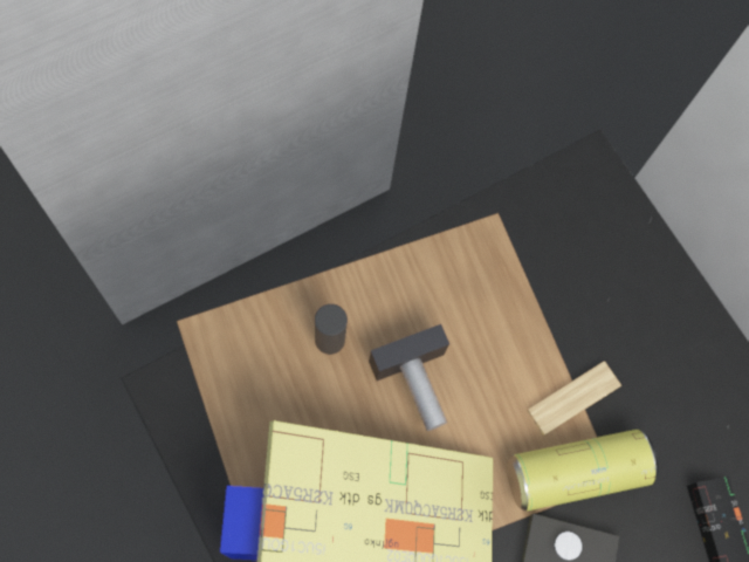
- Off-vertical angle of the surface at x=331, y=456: 59 deg
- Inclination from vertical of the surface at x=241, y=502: 90 deg
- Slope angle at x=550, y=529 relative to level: 1 deg
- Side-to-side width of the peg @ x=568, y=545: 2.5cm
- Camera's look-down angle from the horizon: 71 deg
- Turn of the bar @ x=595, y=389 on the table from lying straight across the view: 32 deg
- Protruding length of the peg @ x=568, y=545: 0.6cm
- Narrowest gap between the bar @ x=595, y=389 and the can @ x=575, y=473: 2.0cm
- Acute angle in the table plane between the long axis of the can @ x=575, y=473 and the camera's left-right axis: 12 deg
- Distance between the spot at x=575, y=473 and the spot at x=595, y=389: 10.8cm
